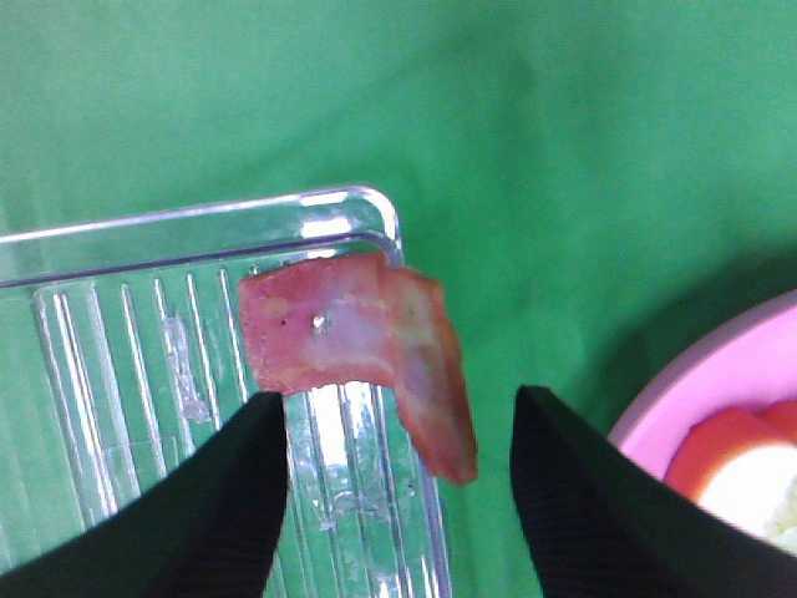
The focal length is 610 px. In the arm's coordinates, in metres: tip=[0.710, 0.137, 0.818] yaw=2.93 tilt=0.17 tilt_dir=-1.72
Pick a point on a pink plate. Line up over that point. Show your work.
Pink plate: at (742, 366)
Spot straight below the gripper: (395, 390)
Error right in the picture ≈ 0.108 m
Error up in the picture ≈ -0.009 m (as if seen from straight overhead; perspective puts the point's pixel above the landing spot)
Picture right, in the arm's axes = (cos(yaw), sin(yaw)) = (cos(2.93), sin(2.93)) = (-0.978, 0.210)
Picture up, in the arm's axes = (-sin(yaw), cos(yaw)) = (-0.210, -0.978)
Move = error right * picture right + error up * picture up = 0.108 * (-0.978, 0.210) + (-0.009) * (-0.210, -0.978) = (-0.104, 0.031) m
New position = tip + move = (0.710, 0.137) + (-0.104, 0.031) = (0.606, 0.168) m
Length of the move = sqrt((-0.104)^2 + 0.031^2) = 0.109 m
Lined up before the move (within 0.02 m)? 0.109 >= 0.02, so no
